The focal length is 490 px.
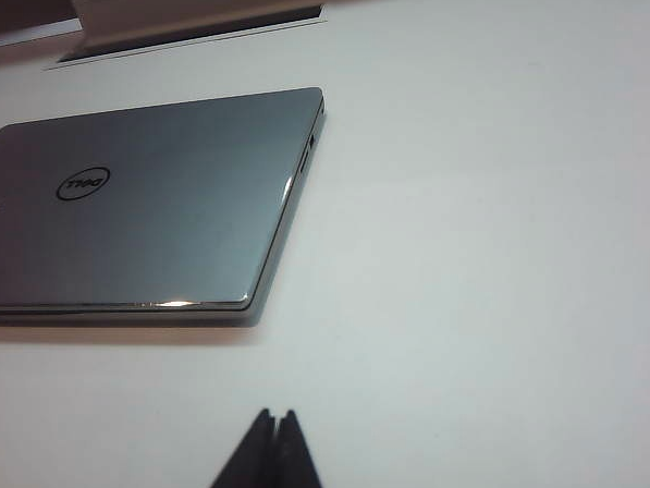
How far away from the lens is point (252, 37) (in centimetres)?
58.9

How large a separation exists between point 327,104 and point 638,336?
0.975ft

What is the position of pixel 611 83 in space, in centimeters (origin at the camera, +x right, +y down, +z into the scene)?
(20.5, -11.5, 35.4)

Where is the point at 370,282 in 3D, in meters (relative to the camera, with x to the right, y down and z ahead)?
(0.024, 0.020, 0.262)

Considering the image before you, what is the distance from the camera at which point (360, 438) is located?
201mm

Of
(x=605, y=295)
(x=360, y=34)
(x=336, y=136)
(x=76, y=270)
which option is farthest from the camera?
(x=360, y=34)

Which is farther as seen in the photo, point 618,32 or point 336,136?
point 618,32

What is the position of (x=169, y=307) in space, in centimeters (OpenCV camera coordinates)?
(-8.0, 3.3, 25.4)

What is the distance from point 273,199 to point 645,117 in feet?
0.796

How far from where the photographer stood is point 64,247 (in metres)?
0.310

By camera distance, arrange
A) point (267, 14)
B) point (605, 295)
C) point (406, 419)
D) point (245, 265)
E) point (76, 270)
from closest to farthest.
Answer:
point (406, 419)
point (605, 295)
point (245, 265)
point (76, 270)
point (267, 14)

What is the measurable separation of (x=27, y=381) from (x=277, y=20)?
1.692 feet

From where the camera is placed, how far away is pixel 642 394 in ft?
0.624

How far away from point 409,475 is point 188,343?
129 mm

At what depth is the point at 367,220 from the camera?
0.299 metres

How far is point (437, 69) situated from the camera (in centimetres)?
42.7

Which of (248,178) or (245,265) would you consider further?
(248,178)

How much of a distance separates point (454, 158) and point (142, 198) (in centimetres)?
21.0

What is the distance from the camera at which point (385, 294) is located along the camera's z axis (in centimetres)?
25.4

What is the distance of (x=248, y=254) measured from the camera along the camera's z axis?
0.271 metres

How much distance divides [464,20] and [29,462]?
19.60 inches

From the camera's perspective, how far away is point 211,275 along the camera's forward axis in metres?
0.264

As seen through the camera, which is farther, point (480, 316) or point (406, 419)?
point (480, 316)
